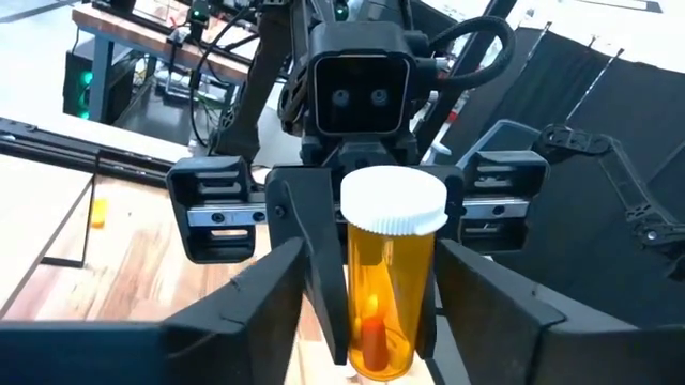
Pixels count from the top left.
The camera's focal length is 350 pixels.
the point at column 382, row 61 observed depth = 7.1 in
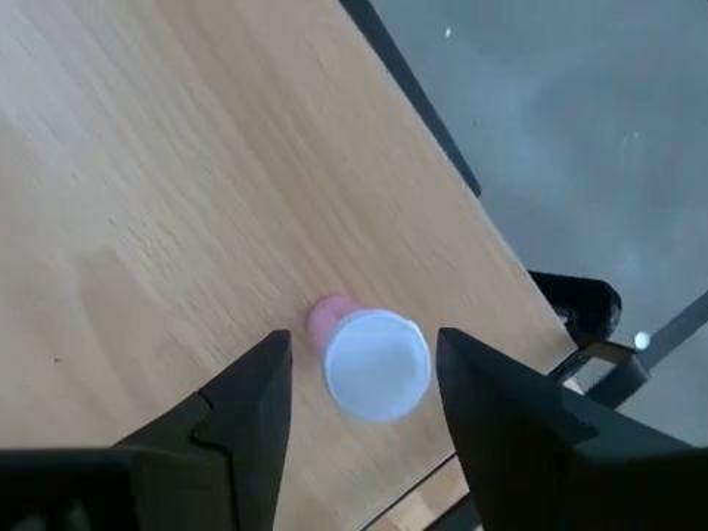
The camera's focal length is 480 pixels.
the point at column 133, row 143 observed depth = 6.3 in
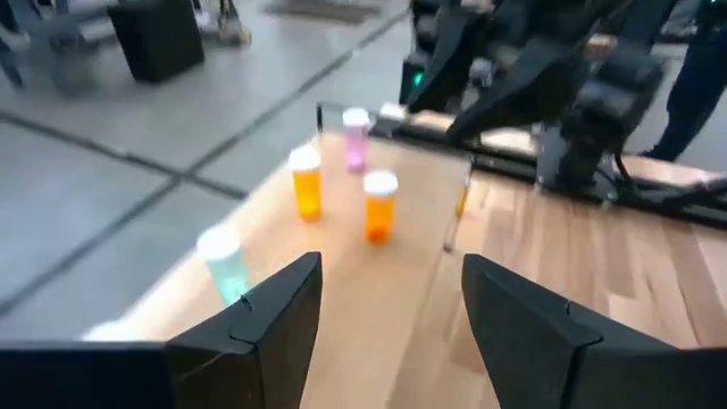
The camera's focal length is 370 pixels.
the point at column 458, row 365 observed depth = 15.6 in
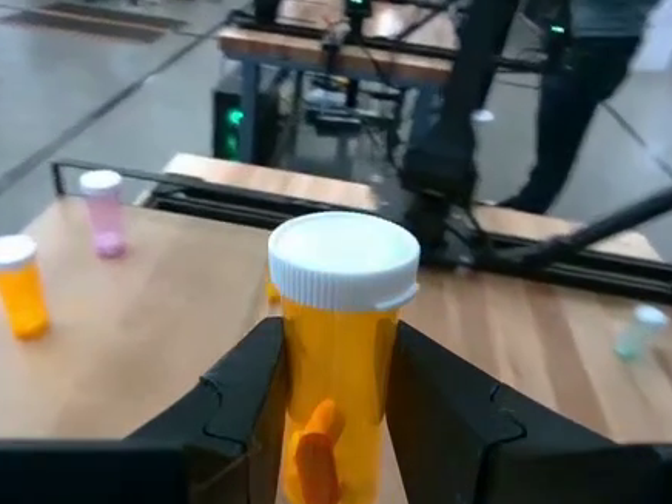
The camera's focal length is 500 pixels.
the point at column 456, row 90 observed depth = 24.1 in
